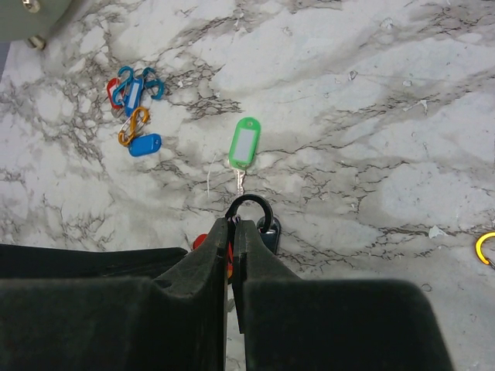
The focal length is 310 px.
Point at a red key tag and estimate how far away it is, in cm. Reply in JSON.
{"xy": [114, 83], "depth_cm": 38.8}
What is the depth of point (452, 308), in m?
0.192
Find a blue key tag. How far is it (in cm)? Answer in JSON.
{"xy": [147, 144], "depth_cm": 34.4}
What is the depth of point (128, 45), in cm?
39.0
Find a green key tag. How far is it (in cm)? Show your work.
Location: (248, 129)
Endpoints: (238, 168), (250, 117)
Size in pixels = sqrt((250 - 238)^2 + (168 - 117)^2) = 52 px
True size ≈ 4.9 cm
Depth = focal length * true size / size in pixels = 310 * 4.9 / 52 = 29.2 cm
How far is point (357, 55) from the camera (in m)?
0.243
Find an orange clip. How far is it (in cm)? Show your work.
Location: (126, 138)
Endpoints: (120, 143), (146, 108)
Size in pixels = sqrt((146 - 120)^2 + (143 - 108)^2) = 44 px
True size ≈ 5.4 cm
Depth = focal length * true size / size in pixels = 310 * 5.4 / 44 = 38.0 cm
